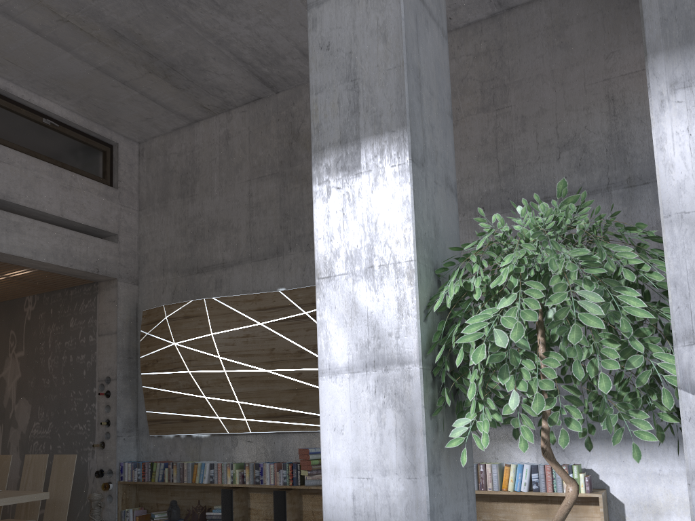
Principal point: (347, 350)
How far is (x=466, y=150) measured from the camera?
5.58m

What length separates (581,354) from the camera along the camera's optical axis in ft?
5.66

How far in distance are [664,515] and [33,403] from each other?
7.43 metres

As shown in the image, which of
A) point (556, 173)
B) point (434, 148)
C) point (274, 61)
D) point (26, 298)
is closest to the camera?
point (434, 148)

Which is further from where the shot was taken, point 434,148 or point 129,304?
point 129,304

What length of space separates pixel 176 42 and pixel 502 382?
5511 millimetres

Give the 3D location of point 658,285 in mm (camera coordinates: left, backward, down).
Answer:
(-913, -1746, -188)

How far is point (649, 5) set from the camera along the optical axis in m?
1.72

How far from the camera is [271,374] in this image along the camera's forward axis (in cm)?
635

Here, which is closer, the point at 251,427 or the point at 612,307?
the point at 612,307

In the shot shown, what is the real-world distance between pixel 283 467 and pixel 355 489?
400 cm

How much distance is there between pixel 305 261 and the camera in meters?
6.36

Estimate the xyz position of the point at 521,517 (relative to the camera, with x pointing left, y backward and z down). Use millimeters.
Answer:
(-1480, -5061, 1422)

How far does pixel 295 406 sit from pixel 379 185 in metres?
4.27

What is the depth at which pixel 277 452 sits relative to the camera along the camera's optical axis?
250 inches

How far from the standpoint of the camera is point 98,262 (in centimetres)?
709

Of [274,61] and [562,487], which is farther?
[274,61]

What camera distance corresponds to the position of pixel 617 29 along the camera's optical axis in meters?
5.01

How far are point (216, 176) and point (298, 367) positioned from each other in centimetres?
264

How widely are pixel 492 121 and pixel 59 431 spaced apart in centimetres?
630

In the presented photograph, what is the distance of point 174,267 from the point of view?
7.30m

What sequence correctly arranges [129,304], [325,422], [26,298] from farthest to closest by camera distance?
[26,298], [129,304], [325,422]

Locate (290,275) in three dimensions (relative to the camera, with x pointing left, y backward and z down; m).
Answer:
(0.62, -6.45, -0.81)
